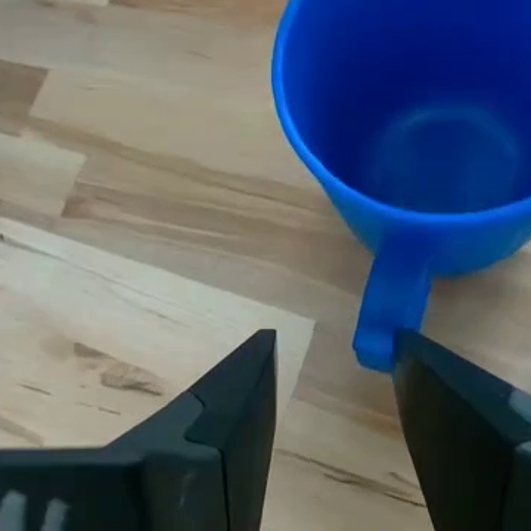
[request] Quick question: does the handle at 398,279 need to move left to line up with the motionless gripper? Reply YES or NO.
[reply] YES
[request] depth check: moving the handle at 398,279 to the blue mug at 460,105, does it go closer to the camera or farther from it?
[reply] farther
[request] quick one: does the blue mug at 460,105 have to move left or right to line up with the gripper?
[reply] left
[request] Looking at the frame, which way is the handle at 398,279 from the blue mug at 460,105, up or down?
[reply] down
